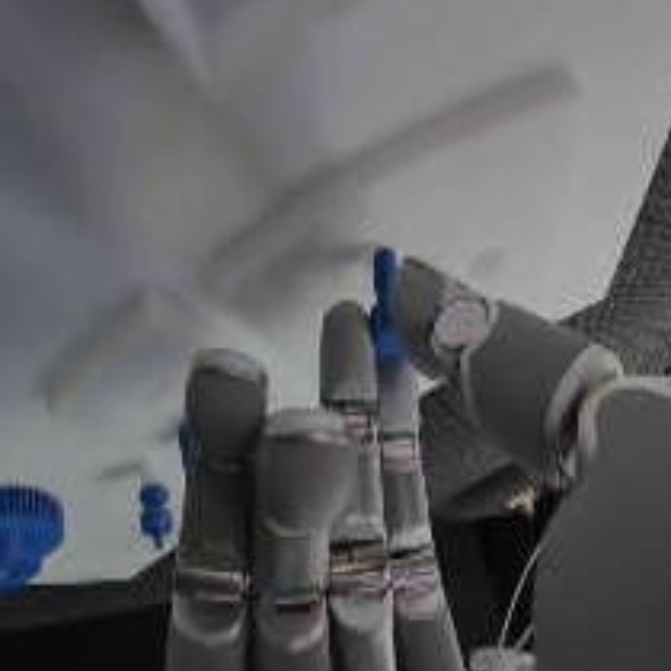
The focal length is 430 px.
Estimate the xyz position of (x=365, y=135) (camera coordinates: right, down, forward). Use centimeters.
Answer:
(0.6, -4.1, 10.8)

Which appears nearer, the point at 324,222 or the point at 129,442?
the point at 324,222

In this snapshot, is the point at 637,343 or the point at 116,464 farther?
the point at 637,343

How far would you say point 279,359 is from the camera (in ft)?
0.541

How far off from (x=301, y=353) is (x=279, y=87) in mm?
88

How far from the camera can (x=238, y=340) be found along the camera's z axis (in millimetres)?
150

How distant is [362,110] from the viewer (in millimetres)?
102

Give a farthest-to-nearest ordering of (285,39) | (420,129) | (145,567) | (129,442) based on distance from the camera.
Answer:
(145,567)
(129,442)
(420,129)
(285,39)

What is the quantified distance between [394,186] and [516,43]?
0.142ft

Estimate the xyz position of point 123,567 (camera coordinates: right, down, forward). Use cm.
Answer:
(-16.1, 12.0, 28.1)

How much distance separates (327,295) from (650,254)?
0.639ft

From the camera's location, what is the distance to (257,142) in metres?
0.101

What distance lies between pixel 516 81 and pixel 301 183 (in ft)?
0.194

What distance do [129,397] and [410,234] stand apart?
0.347 feet

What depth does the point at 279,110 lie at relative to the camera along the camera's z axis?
0.097 metres

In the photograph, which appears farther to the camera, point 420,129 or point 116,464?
point 116,464

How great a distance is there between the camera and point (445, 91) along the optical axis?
0.102m

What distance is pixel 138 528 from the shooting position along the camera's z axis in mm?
240

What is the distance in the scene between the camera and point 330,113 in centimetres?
10.1

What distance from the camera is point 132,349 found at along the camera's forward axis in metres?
0.134

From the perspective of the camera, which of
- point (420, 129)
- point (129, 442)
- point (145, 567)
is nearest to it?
point (420, 129)

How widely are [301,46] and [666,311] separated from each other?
1.155 feet

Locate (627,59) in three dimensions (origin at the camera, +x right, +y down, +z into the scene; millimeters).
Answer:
(77, -72, 100)
